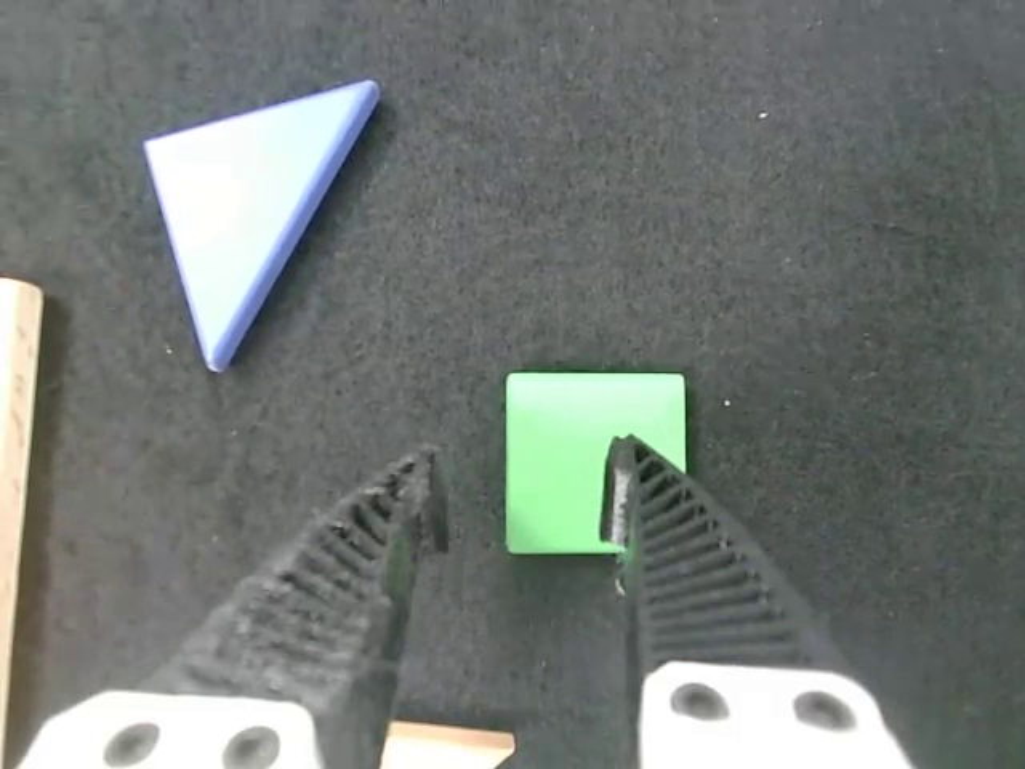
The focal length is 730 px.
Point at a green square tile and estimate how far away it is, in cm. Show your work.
Pixel: (594, 433)
Edge pixels: (595, 372), (595, 553)
Apparent size = 553 - 372 = 181 px
True size ≈ 3.6 cm
Depth = focal length * true size / apparent size = 730 * 3.6 / 181 = 14.5 cm
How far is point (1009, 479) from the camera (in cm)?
15.1
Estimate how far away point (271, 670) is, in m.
0.083
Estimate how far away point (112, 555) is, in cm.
14.8
